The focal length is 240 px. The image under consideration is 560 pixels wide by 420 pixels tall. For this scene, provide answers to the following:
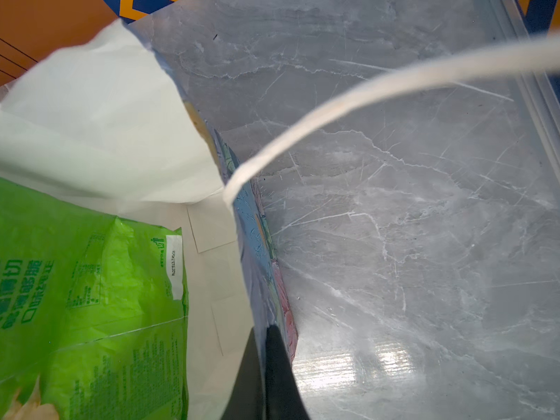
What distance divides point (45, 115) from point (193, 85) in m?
0.334

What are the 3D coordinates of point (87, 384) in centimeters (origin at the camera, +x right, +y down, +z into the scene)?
(-9.7, 8.3, 11.5)

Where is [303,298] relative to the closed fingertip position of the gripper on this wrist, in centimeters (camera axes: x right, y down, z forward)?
(3.7, 6.3, 22.8)

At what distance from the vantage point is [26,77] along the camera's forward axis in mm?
73

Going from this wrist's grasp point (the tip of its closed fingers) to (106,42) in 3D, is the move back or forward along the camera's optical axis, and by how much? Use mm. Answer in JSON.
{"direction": "back", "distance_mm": 24}

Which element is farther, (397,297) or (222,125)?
(222,125)

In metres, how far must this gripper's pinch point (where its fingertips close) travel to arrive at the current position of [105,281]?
0.100

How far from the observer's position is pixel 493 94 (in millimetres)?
310

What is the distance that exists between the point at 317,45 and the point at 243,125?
155 mm

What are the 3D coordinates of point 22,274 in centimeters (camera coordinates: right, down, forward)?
(-11.3, 2.7, 9.7)

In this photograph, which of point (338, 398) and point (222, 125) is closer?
point (338, 398)

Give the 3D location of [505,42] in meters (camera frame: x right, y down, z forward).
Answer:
(0.296, -0.207, 0.324)

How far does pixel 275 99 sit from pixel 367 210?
0.201 m

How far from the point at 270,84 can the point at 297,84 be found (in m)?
0.041

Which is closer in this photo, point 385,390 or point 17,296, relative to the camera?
point 17,296

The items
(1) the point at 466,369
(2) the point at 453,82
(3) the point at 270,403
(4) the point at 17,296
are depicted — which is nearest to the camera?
(3) the point at 270,403

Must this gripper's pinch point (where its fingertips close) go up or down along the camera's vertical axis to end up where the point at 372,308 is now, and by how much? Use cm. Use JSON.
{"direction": "down", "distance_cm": 6.8}

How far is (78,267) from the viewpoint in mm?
121

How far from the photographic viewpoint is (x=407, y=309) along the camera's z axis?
1.003 feet

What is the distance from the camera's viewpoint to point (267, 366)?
0.076 metres

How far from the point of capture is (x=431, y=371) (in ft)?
0.975

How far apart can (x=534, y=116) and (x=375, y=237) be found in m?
0.233

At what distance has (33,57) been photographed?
427 mm

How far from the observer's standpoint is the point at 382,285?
1.021 ft

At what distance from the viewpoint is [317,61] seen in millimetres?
346

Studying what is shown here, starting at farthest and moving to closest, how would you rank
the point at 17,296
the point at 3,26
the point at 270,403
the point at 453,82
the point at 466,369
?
the point at 3,26 → the point at 453,82 → the point at 466,369 → the point at 17,296 → the point at 270,403

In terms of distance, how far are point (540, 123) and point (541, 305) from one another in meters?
0.199
